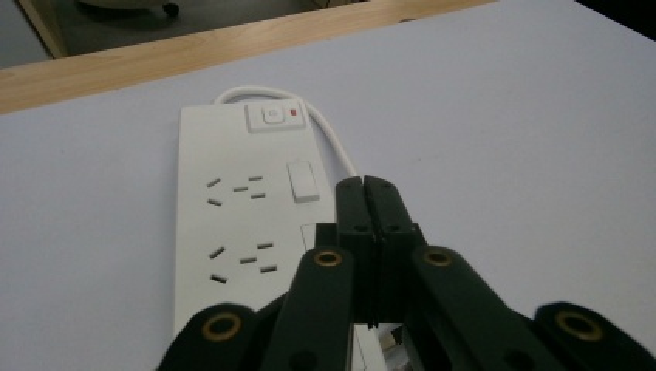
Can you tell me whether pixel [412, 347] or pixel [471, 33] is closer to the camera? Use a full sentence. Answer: Measured from the camera, the closer of pixel [412, 347] and pixel [471, 33] is pixel [412, 347].
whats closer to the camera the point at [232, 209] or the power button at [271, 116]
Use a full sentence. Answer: Measured from the camera, the closer of the point at [232, 209] and the power button at [271, 116] is the point at [232, 209].
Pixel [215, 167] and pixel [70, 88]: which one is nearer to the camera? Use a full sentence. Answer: Of pixel [215, 167] and pixel [70, 88], the lower depth value goes to pixel [215, 167].
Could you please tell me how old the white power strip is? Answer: I can't tell from the photo.
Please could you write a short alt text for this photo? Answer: A black robot gripper reaches over a white power strip on a pale surface.
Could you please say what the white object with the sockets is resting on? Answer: A pale, flat surface.
